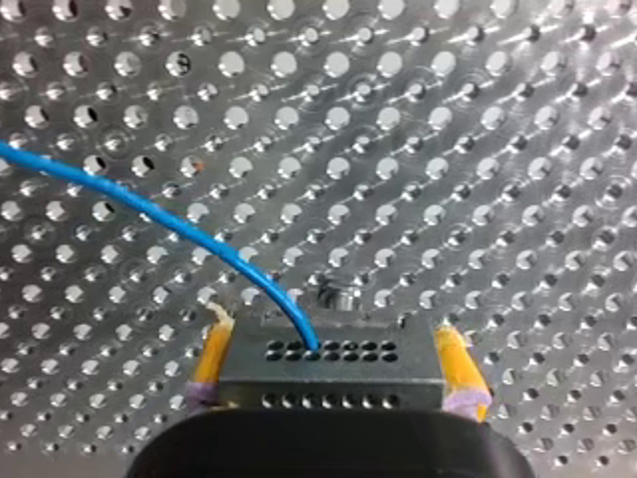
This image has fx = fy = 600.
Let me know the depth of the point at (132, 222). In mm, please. It's roughly 257 millimeters from the lens.
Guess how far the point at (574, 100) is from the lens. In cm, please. 22.7 centimeters.
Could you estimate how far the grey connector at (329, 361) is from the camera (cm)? 12.2 centimeters, roughly.
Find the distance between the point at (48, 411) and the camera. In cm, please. Somewhere near 30.1 centimeters.
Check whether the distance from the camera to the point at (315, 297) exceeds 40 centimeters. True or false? false
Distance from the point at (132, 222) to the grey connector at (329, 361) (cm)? Estimated: 16.1 centimeters.
